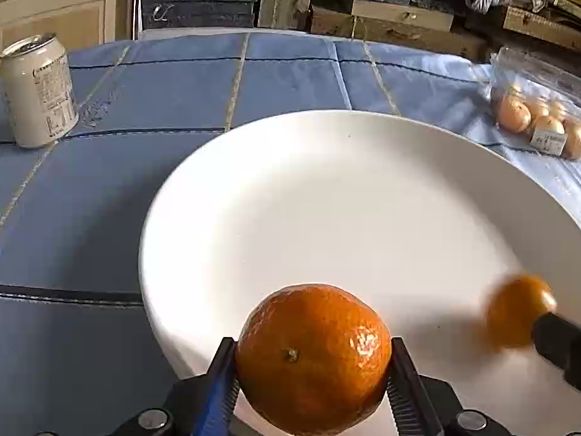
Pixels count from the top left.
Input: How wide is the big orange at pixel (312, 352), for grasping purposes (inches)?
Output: The big orange at pixel (312, 352): about 1.7 in.
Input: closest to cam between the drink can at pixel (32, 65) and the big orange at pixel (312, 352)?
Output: The big orange, by the look of it.
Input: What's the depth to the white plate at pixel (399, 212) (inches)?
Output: I'd say 9.6 in.
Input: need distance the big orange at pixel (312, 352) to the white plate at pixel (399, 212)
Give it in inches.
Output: roughly 6.5 in
